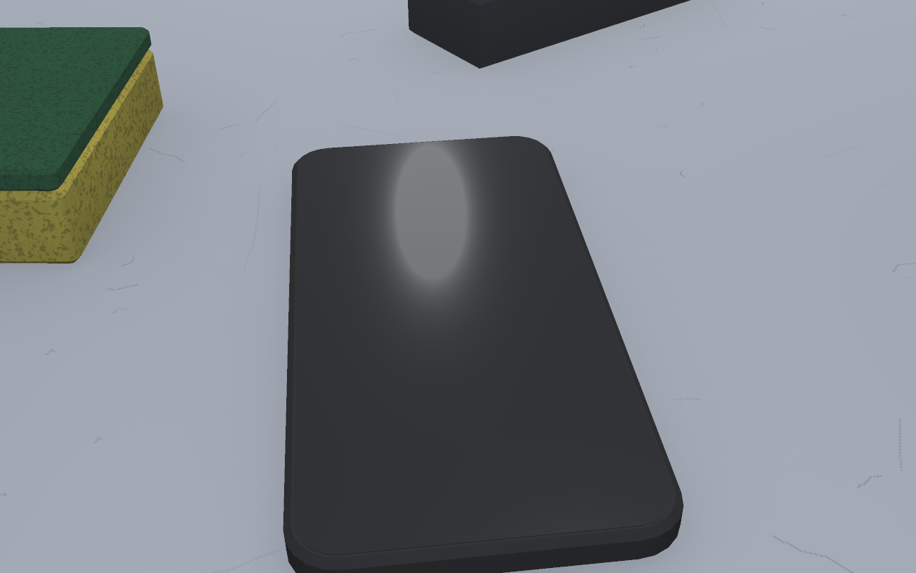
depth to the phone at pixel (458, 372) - 22 centimeters
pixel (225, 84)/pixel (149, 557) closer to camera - pixel (149, 557)
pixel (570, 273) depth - 25 centimeters
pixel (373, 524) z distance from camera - 19 centimeters
